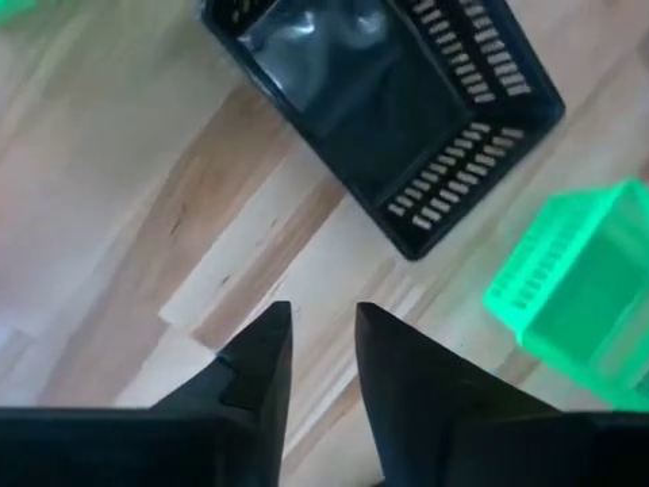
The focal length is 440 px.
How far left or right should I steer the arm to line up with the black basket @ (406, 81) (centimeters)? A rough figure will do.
right 6 centimeters

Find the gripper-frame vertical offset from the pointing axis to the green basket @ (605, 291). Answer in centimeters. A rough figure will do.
down 9 centimeters

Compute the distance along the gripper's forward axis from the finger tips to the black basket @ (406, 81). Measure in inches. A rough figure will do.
7 inches

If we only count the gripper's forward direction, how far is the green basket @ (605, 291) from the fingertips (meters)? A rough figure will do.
0.20 meters

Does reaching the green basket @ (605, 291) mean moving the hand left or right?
right

